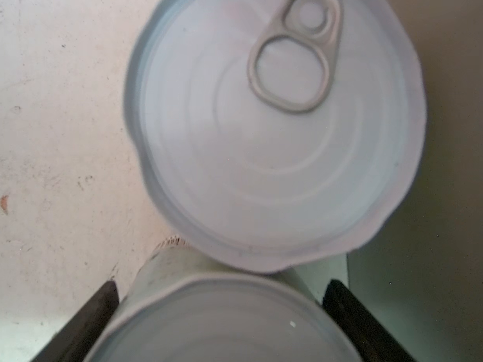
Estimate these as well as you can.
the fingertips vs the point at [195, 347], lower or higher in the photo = higher
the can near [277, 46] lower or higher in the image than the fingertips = higher
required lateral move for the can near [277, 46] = right
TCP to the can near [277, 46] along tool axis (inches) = 0.3
